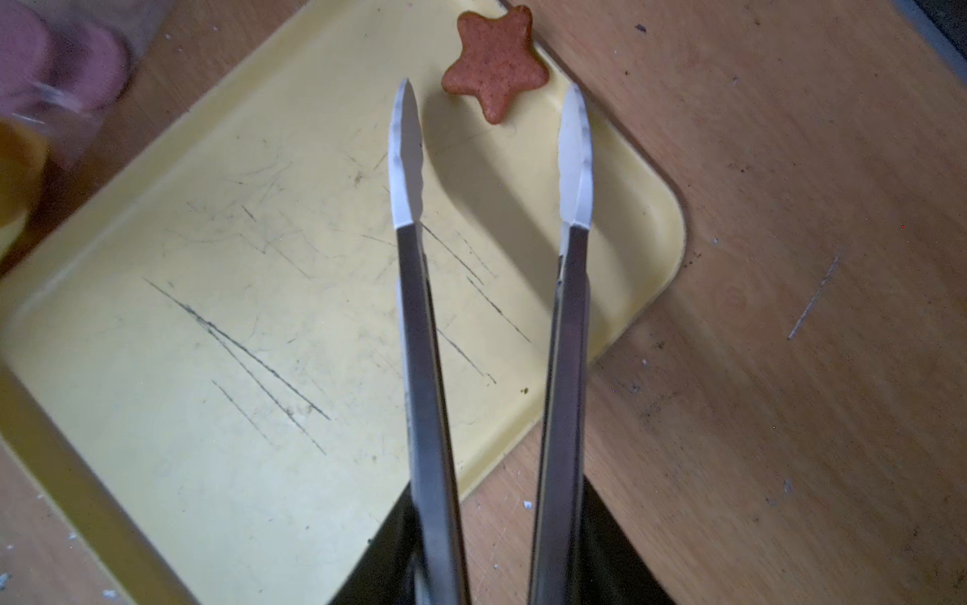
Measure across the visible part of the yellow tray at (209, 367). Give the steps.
Physical size ≈ 23.3 cm
Edges: (164, 131), (481, 482)
Size in the image = sqrt((481 - 164)^2 + (482 - 131)^2) = 473 px
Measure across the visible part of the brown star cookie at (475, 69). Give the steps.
Physical size ≈ 4.9 cm
Edges: (441, 80), (536, 51)
Size in the image = sqrt((536 - 441)^2 + (80 - 51)^2) = 99 px
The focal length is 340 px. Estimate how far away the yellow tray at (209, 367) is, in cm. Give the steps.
Distance = focal length * physical size / size in the image = 340 * 23.3 / 473 = 16.7 cm
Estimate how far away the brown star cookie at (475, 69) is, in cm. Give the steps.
Distance = focal length * physical size / size in the image = 340 * 4.9 / 99 = 16.8 cm
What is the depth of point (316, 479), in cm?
16.7
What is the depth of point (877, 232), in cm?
18.2
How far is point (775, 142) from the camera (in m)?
0.185
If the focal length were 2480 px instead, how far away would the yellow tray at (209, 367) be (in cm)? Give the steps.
Distance = focal length * physical size / size in the image = 2480 * 23.3 / 473 = 122.2 cm
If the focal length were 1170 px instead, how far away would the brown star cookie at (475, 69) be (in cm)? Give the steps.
Distance = focal length * physical size / size in the image = 1170 * 4.9 / 99 = 57.9 cm
